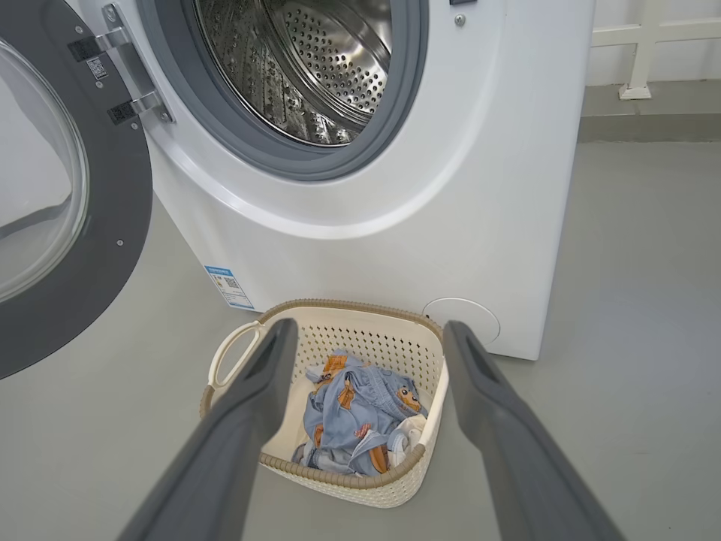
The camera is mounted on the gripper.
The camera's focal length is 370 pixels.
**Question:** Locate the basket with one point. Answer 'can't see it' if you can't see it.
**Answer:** x=345, y=493

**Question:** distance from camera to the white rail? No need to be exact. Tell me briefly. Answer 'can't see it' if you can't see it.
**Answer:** From the lens, the white rail is about 86 centimeters away.

